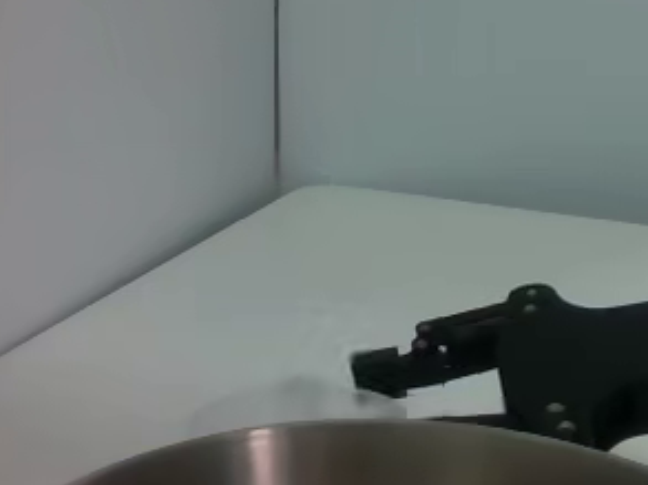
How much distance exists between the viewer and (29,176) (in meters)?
0.678

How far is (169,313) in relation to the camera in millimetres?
728

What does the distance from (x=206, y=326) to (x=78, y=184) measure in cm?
10.2

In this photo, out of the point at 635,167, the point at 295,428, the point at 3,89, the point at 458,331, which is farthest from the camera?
the point at 635,167

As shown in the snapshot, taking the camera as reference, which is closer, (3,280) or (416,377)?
(416,377)

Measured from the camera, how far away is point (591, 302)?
29.15 inches

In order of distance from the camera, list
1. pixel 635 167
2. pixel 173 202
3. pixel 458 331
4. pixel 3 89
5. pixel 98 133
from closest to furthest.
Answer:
pixel 458 331
pixel 3 89
pixel 98 133
pixel 173 202
pixel 635 167

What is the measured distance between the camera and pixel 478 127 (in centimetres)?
92.8

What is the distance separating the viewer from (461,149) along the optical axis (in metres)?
0.935

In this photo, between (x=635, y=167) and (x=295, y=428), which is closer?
(x=295, y=428)

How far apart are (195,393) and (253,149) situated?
315 millimetres

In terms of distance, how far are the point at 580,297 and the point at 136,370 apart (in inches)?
9.96

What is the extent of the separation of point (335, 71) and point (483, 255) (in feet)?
0.654

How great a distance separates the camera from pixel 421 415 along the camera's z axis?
0.610 metres

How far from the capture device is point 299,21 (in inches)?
36.73

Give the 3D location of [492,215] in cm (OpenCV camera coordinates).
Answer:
(11.2, -1.8, 89.1)

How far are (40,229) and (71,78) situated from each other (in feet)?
0.262

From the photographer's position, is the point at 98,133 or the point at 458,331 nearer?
the point at 458,331

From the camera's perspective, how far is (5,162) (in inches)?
25.85

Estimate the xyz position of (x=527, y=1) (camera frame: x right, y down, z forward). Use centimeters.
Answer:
(13.6, -16.2, 89.3)

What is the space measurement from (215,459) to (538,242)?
484mm

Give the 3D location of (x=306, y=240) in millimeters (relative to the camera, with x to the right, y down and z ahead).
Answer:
(-11, -1, 842)

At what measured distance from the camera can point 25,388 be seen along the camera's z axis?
2.094 feet
